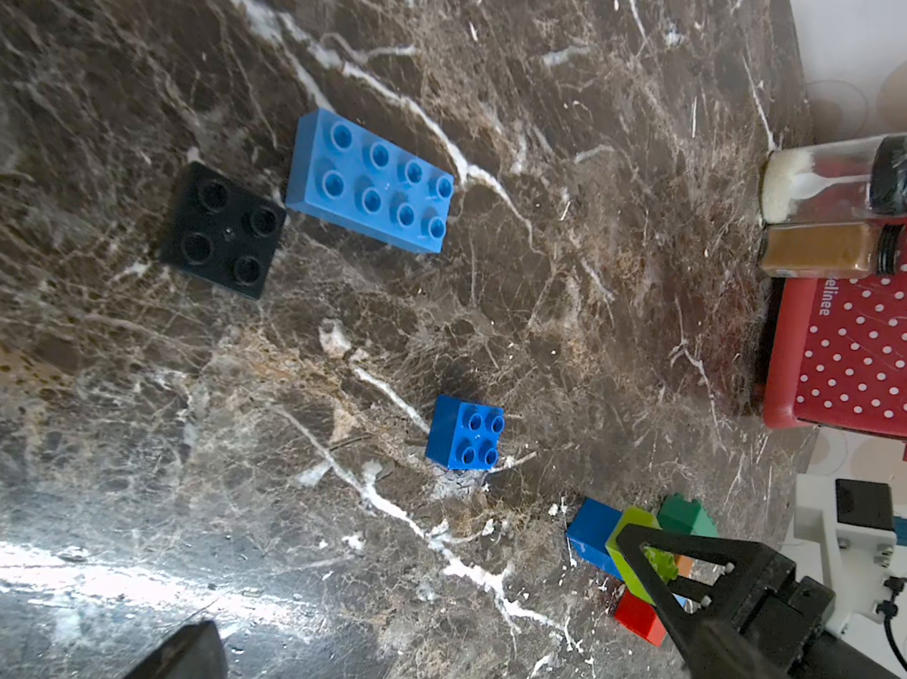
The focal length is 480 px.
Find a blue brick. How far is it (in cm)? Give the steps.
Pixel: (364, 185)
Edges: (294, 154), (448, 210)
Size in pixels = √((448 − 294)² + (210 − 154)²) = 164 px
True size ≈ 6.6 cm
Depth = focal length × true size / size in pixels = 480 × 6.6 / 164 = 19.3 cm
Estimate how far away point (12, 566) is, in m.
0.151
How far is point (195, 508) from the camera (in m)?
0.183
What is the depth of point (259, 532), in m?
0.201
